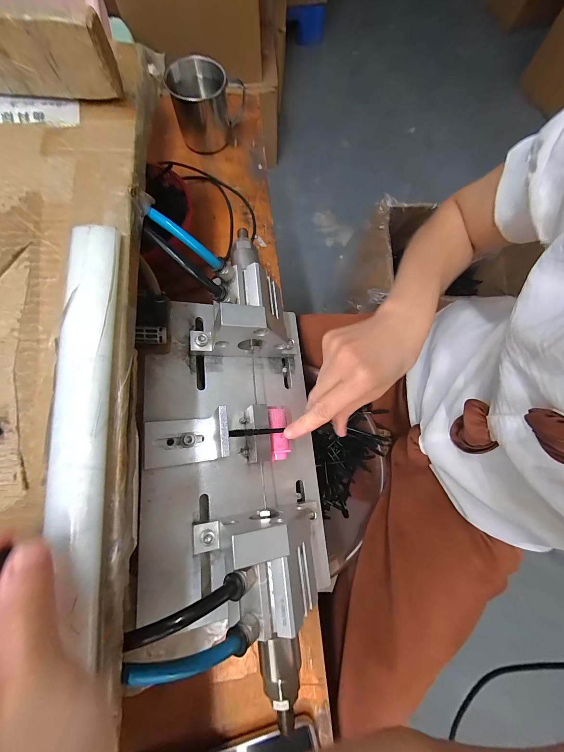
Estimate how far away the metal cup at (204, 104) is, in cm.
37.6
